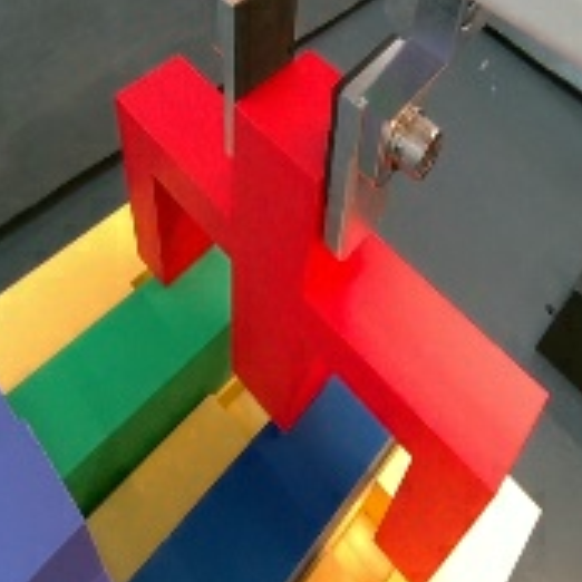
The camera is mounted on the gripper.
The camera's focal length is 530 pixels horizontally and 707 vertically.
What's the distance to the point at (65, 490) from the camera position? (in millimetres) 137
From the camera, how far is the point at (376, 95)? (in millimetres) 109
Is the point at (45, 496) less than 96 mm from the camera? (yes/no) No
